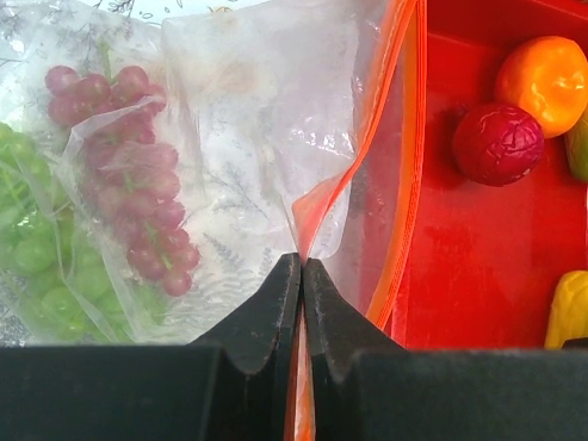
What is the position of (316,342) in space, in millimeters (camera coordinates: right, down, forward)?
(4, 21, 82)

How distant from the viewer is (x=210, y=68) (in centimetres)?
32.6

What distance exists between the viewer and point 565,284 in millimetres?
431

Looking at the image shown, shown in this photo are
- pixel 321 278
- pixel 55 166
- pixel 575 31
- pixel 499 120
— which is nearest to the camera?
pixel 321 278

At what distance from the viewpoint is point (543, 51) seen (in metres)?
0.37

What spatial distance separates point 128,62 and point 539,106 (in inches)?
12.38

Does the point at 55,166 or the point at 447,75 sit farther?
the point at 447,75

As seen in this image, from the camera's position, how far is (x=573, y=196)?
0.45m

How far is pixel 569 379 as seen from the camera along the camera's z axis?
31 mm

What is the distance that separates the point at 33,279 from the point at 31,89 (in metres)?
0.12

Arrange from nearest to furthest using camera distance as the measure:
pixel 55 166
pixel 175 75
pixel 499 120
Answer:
pixel 55 166
pixel 175 75
pixel 499 120

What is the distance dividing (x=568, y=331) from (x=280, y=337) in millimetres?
427

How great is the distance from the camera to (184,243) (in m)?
0.32

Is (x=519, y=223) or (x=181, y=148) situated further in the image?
(x=519, y=223)

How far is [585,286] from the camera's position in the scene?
1.377 ft

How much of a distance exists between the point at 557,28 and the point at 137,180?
1.169ft

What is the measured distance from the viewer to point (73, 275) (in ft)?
0.95

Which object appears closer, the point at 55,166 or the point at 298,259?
the point at 298,259

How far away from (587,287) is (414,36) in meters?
0.29

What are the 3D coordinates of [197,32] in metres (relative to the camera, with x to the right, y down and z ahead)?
(-0.067, -0.131, 0.324)

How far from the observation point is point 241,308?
0.322 ft

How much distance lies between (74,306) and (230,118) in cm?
16.0

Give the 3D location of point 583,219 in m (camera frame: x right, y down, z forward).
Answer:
(0.289, -0.001, 0.456)
